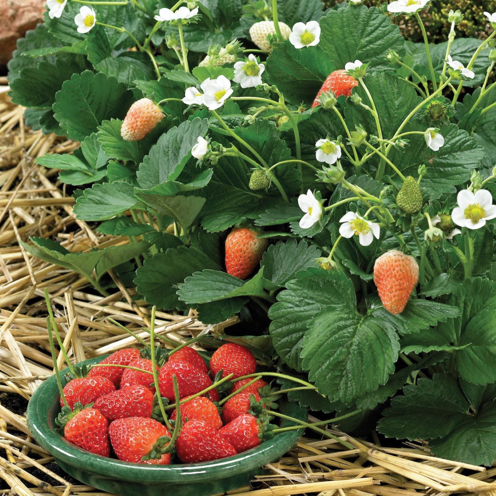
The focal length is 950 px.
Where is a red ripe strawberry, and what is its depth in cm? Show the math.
Location: (395, 279)
Endpoints: (394, 314), (396, 249)
Apparent span = sqrt((396 - 394)^2 + (314 - 249)^2) = 65 px
Real span: about 3.7 cm
Depth = focal length * real span / apparent span = 950 * 3.7 / 65 = 54.1 cm
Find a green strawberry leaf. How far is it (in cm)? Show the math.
Location: (304, 308)
Endpoints: (275, 349), (335, 271)
Apparent span = sqrt((335 - 275)^2 + (349 - 271)^2) = 98 px
Real span: about 6.0 cm
Depth = focal length * real span / apparent span = 950 * 6.0 / 98 = 58.2 cm
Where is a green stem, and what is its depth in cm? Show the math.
Location: (154, 368)
Endpoints: (152, 307), (169, 430)
Apparent span = sqrt((169 - 152)^2 + (430 - 307)^2) = 124 px
Real span: about 7.3 cm
Depth = focal length * real span / apparent span = 950 * 7.3 / 124 = 55.9 cm
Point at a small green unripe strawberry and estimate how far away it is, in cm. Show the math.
Location: (409, 197)
Endpoints: (409, 175), (410, 214)
Apparent span = sqrt((410 - 409)^2 + (214 - 175)^2) = 39 px
Real span: about 2.1 cm
Depth = focal length * real span / apparent span = 950 * 2.1 / 39 = 51.2 cm
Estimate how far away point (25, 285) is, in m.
0.794
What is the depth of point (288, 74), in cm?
68.4
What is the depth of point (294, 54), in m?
0.670
